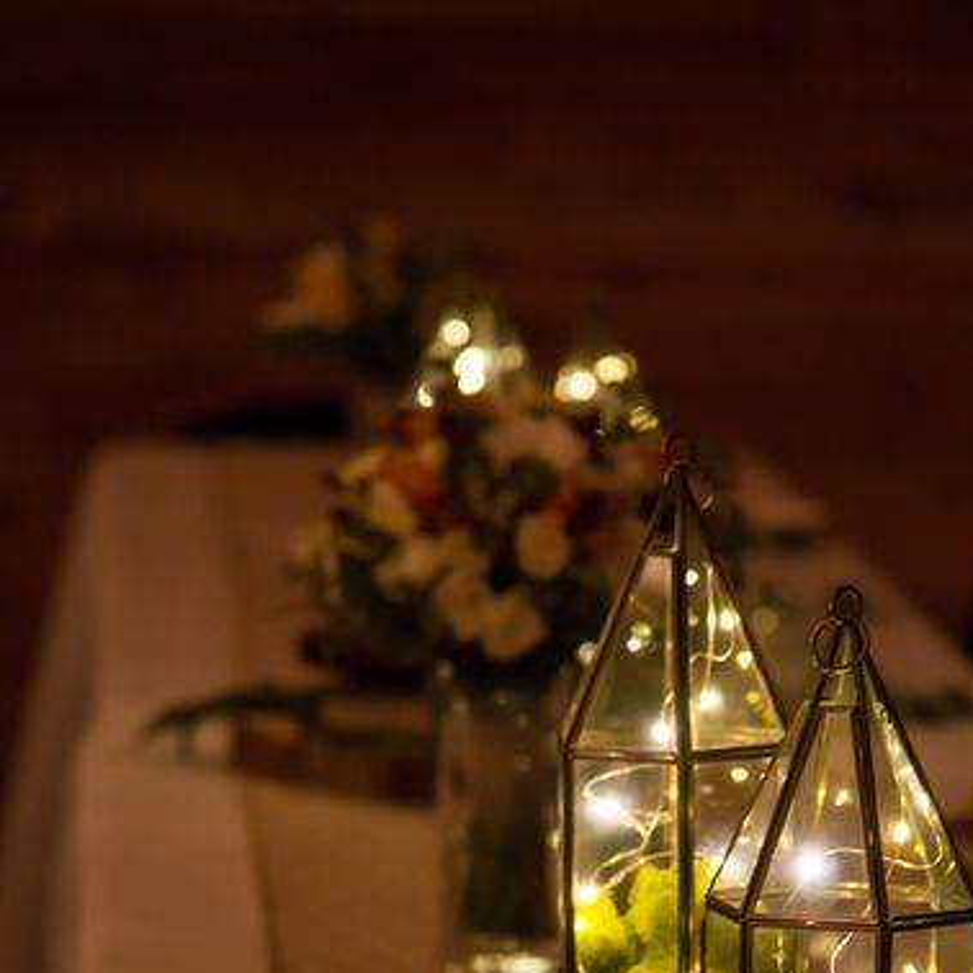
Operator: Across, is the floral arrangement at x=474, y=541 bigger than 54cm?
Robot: no
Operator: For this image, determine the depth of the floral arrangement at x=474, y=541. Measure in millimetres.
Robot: about 2378mm
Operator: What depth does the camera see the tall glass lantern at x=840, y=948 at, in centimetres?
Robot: about 182.0cm
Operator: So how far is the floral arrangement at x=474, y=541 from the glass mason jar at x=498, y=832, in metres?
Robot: about 0.161m
